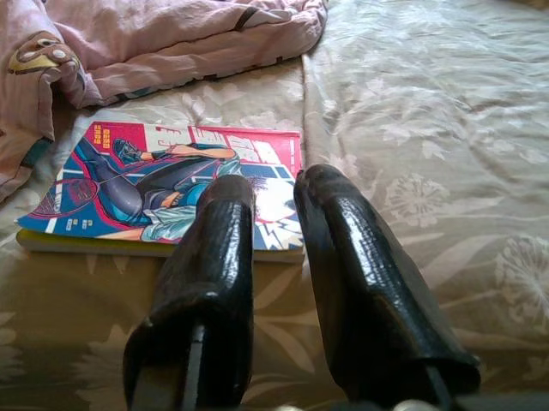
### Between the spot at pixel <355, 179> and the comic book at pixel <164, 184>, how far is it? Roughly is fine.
Roughly 7 in

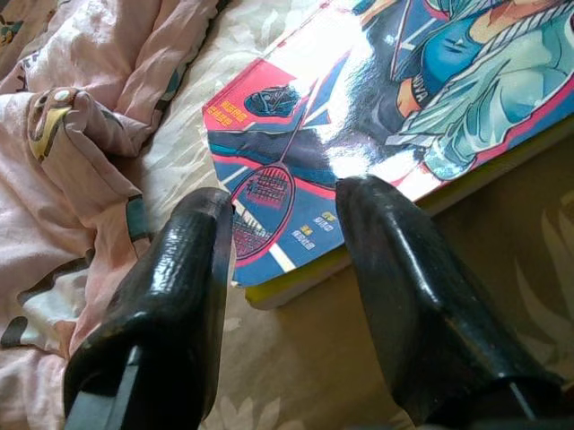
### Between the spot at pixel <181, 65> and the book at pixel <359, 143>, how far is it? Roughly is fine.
Roughly 9 in

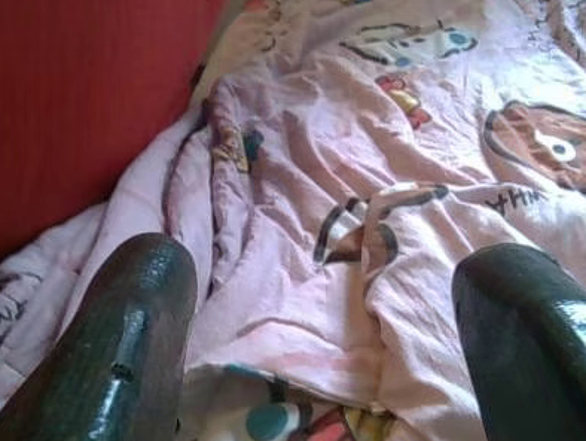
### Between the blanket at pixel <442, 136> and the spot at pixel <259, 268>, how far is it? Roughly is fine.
Roughly 13 in

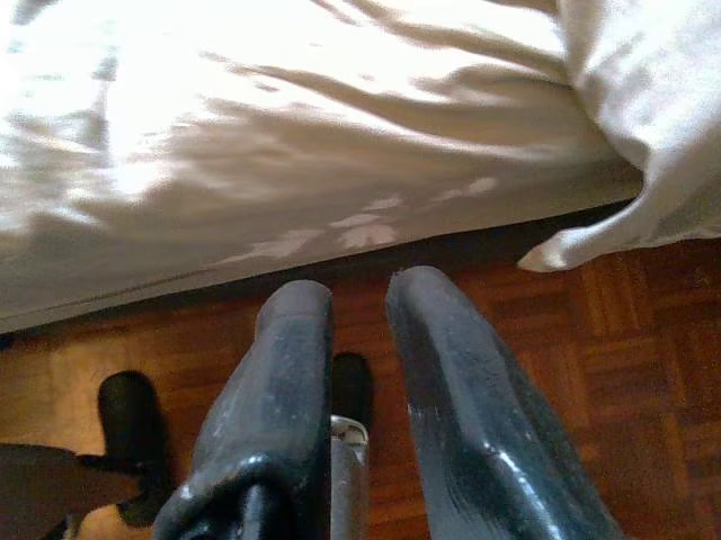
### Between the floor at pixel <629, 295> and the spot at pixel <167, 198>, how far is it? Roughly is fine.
Roughly 28 in

